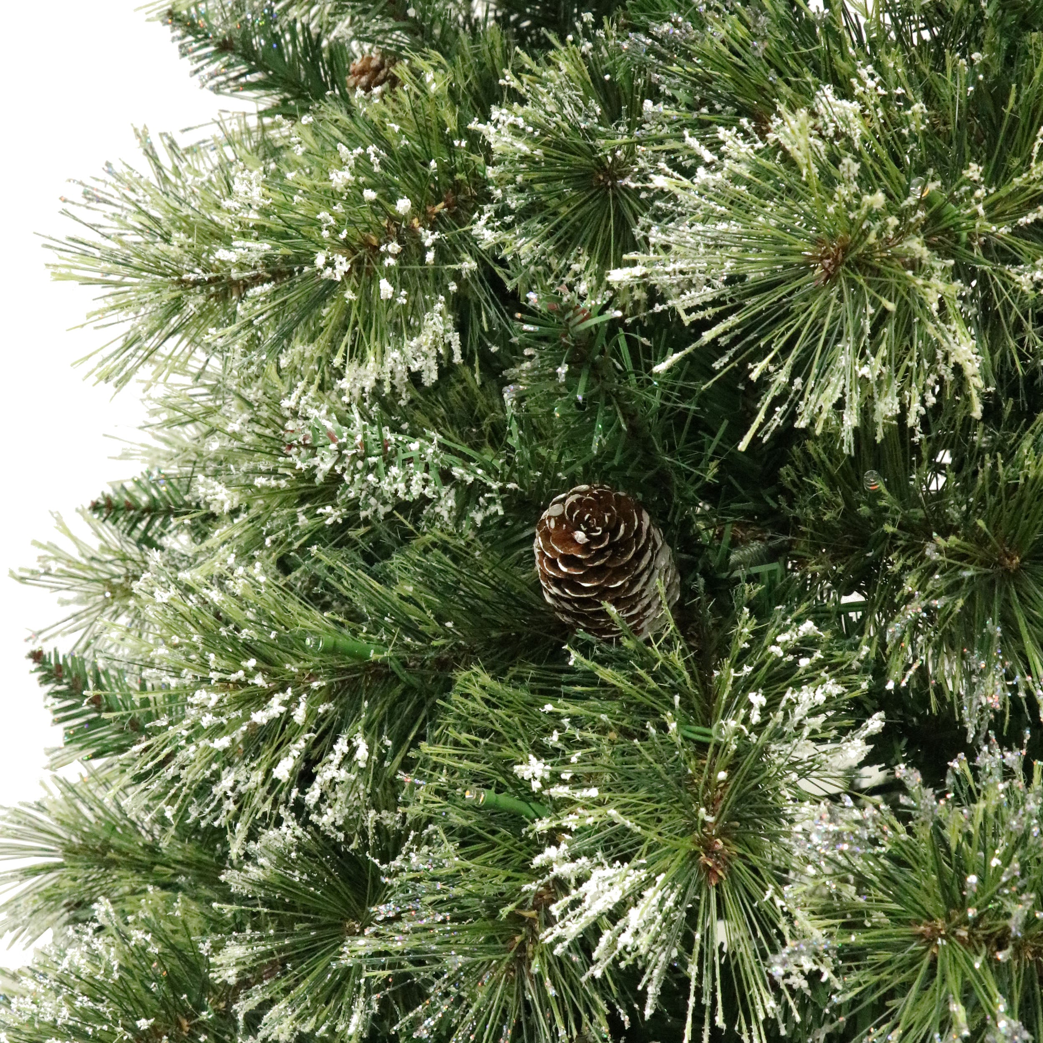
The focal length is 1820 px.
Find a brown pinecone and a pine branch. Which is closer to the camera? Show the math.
Brown pinecone: at (604, 561), depth: about 59.6 cm
Pine branch: at (93, 706), depth: about 75.0 cm
Comparison: 59.6 < 75.0
Closer: brown pinecone
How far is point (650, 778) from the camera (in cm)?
56.1
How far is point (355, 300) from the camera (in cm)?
62.2
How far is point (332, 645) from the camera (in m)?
0.606
